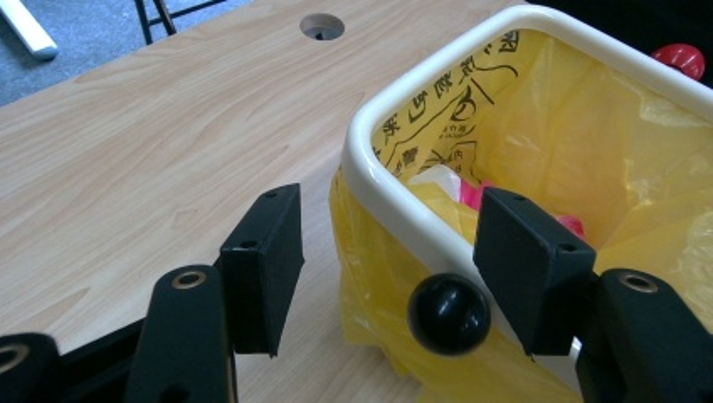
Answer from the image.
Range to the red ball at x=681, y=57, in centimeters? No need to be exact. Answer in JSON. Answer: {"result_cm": 18}
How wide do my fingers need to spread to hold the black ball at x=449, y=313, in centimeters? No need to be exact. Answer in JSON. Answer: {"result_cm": 2}
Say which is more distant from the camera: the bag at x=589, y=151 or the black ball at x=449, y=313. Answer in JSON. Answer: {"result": "bag"}
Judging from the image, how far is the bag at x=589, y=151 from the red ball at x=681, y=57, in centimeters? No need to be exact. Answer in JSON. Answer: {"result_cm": 6}
